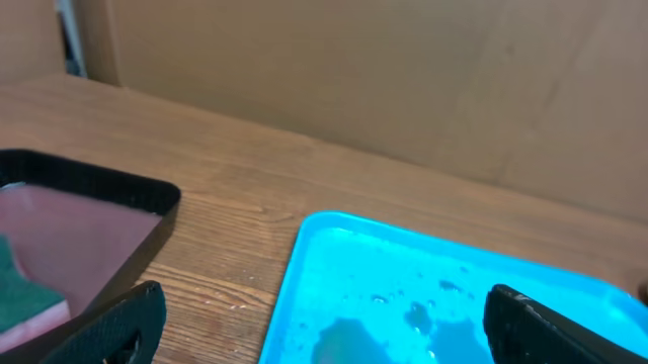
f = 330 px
**Are my finger tips less than 10 cm off from the light blue plate at pixel (386, 287)?**
No.

**Are my finger tips less than 40 cm off from the sponge at pixel (27, 298)?**
Yes.

